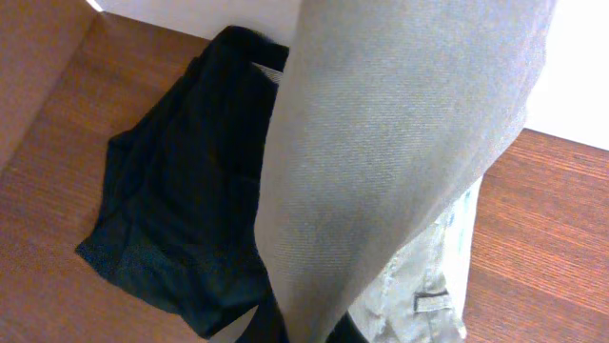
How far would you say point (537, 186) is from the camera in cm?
30.2

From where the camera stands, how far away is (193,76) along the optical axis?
12.32 inches

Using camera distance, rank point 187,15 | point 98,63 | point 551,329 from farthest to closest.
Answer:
point 98,63 → point 187,15 → point 551,329

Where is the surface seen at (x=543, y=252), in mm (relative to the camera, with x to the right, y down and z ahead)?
(223, 75, 287)

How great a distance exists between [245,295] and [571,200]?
0.323 metres

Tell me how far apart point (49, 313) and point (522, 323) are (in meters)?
0.455

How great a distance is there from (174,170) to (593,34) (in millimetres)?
341

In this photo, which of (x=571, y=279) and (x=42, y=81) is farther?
(x=42, y=81)

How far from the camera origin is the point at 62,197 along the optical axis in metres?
0.341

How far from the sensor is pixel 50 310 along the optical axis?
0.310 m

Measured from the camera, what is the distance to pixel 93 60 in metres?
0.388

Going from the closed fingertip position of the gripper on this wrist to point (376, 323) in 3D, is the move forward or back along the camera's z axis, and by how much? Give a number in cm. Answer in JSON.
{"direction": "forward", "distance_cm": 16.4}

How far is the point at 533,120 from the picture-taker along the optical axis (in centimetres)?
30.2

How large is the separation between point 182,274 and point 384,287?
18.6 centimetres

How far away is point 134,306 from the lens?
0.304 metres

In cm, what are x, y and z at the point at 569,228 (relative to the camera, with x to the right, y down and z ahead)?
(25.0, 5.3, 29.0)

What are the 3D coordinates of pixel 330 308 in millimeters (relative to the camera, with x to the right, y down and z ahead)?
(5, 29, 67)

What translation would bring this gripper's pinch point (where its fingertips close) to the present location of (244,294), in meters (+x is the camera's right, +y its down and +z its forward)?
(-0.055, 0.077, 0.184)

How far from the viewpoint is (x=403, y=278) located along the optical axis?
0.265 m

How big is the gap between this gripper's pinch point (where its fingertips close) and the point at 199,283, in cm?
22.6

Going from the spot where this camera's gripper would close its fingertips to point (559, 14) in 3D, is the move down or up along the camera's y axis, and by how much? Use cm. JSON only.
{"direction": "up", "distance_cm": 13.3}

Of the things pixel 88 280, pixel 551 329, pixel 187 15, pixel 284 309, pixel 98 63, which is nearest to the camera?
pixel 284 309

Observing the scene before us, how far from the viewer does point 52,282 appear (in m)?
0.317

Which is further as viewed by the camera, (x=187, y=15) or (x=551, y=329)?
(x=187, y=15)

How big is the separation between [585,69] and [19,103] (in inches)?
21.70

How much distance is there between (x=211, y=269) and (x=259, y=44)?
0.777 feet

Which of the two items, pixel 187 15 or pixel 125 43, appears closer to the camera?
pixel 187 15
